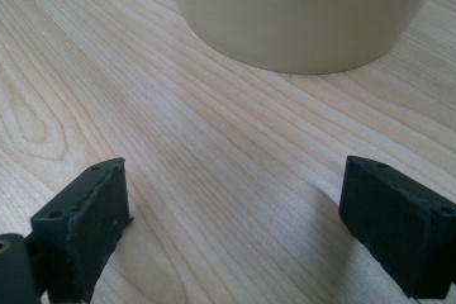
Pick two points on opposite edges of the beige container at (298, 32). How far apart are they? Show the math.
Actual size ≈ 9.9 cm
Opposite edges: (199, 37), (399, 37)
Apparent size = 399 - 199 = 200 px
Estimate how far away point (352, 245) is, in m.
0.096
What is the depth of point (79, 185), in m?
0.069
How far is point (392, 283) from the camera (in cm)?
9.0
